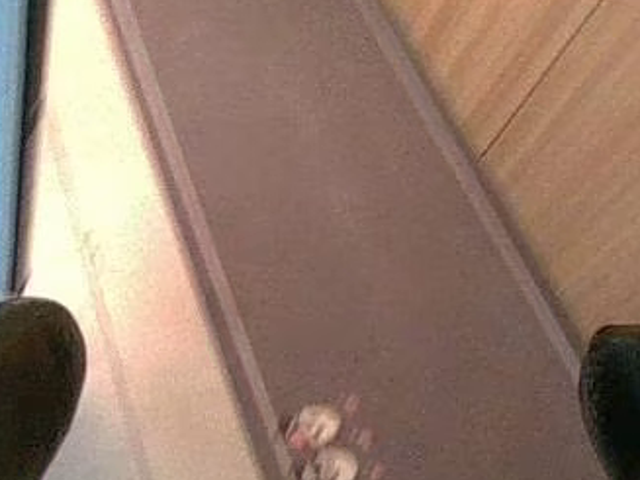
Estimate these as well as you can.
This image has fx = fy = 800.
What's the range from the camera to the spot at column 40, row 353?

3.5 in

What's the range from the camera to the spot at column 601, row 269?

41.7 in

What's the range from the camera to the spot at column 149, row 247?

37.4 in

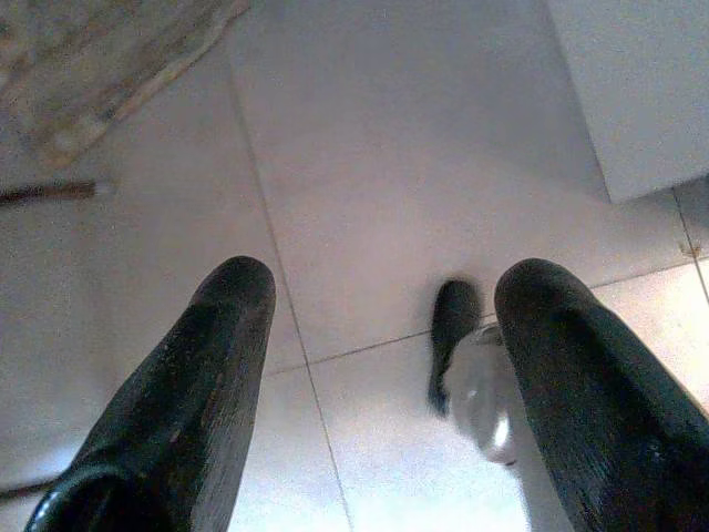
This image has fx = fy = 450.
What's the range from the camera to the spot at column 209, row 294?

3.2 in

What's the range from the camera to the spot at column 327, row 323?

25.6 in

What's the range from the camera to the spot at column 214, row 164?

26.6 in

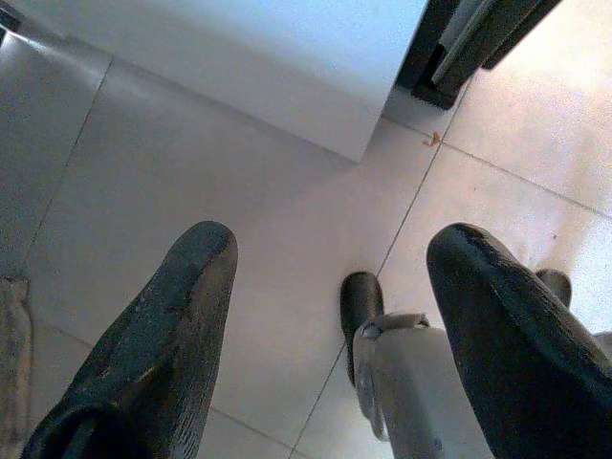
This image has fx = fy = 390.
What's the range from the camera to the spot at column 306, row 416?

25.2 in

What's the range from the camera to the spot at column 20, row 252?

26.7 in

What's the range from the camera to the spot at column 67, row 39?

26.3 in

